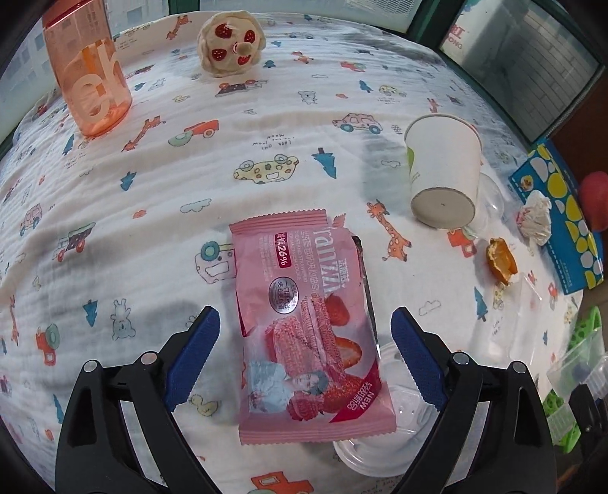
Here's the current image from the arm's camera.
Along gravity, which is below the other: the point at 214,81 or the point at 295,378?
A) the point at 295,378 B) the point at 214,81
B

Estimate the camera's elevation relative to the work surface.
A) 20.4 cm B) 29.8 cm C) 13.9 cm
C

